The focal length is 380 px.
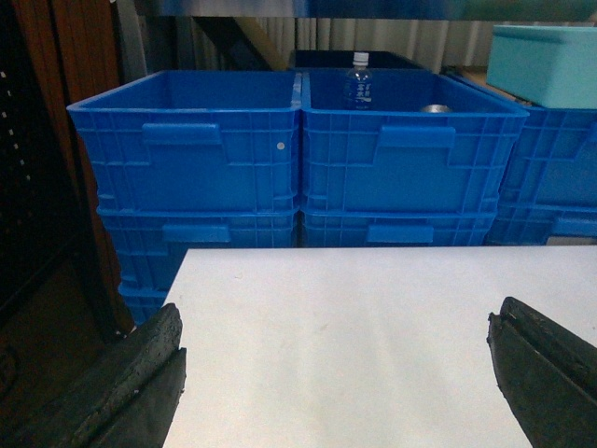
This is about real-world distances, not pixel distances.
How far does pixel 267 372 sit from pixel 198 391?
0.070m

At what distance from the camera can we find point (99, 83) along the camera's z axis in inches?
33.44

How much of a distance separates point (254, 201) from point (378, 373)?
30.3cm

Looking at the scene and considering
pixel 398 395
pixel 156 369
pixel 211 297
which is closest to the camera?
pixel 156 369

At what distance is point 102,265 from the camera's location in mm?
994

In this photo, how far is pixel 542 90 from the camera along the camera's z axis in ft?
1.768

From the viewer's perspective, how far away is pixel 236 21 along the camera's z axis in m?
1.224

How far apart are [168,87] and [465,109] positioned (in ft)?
2.079

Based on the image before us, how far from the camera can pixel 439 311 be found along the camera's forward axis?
0.475 metres

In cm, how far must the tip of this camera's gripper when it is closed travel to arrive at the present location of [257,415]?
29.2

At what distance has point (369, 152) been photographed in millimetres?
536

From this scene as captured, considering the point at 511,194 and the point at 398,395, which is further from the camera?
the point at 511,194

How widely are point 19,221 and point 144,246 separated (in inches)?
14.18

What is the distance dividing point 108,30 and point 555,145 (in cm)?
89.3

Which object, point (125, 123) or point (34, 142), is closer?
point (125, 123)

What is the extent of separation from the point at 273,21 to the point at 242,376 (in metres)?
1.846

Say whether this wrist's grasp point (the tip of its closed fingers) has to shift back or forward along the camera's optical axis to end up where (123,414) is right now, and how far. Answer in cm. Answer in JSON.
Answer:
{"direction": "back", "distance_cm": 2.7}

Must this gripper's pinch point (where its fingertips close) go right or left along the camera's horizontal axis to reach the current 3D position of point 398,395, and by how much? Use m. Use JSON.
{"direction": "right", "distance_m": 0.081}

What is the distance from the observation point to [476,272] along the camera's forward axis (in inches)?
21.38

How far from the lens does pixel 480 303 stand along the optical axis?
48.8 cm

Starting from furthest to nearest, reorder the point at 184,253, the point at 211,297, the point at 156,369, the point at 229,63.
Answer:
the point at 229,63 → the point at 184,253 → the point at 211,297 → the point at 156,369

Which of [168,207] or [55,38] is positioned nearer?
[168,207]

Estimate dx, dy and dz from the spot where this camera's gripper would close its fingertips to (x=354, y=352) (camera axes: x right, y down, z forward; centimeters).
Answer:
(4.5, 10.9, 31.4)

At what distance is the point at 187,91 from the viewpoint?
871 mm

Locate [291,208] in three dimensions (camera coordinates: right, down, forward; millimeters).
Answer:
(-23, -36, 578)

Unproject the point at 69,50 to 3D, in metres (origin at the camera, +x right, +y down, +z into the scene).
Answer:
(-0.511, -0.393, 0.813)

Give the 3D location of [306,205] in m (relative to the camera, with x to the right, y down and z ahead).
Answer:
(0.000, -0.041, 0.585)
